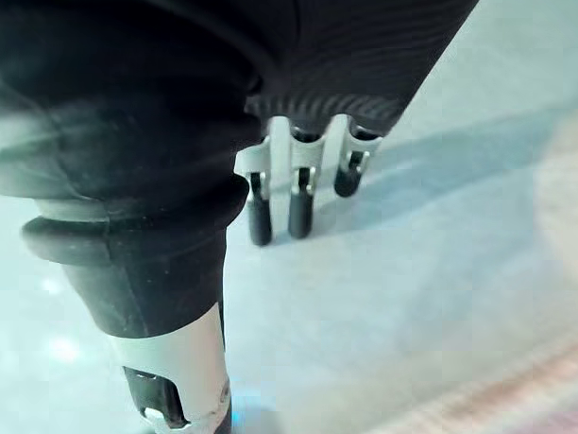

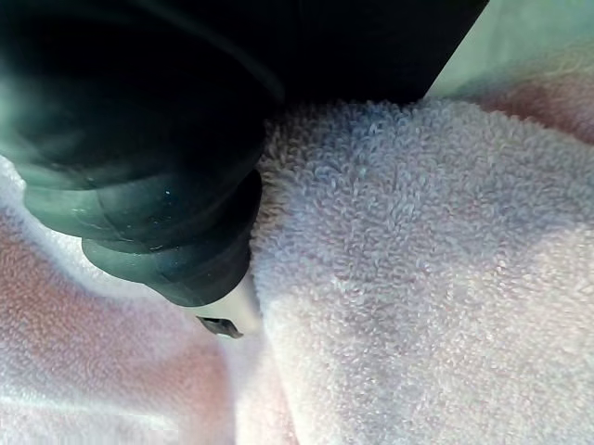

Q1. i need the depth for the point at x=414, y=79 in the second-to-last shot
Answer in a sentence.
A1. The point at x=414, y=79 in the second-to-last shot sits 87 mm from the camera.

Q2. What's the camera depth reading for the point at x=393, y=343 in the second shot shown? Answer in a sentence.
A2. The distance from the camera to the point at x=393, y=343 in the second shot shown is 81 mm.

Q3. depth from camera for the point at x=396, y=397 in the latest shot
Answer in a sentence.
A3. Measured from the camera, the point at x=396, y=397 in the latest shot is 83 mm away.

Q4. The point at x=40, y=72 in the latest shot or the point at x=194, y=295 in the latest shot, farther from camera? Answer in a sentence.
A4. Ranking the point at x=40, y=72 in the latest shot and the point at x=194, y=295 in the latest shot by depth, the farther comes out as the point at x=194, y=295 in the latest shot.

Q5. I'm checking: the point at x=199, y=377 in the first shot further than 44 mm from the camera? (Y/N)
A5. Y.

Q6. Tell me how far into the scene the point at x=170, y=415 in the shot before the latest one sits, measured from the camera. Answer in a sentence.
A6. Seen from the camera, the point at x=170, y=415 in the shot before the latest one lies at a depth of 76 mm.

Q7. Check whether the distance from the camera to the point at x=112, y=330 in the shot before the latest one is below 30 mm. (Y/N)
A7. N.

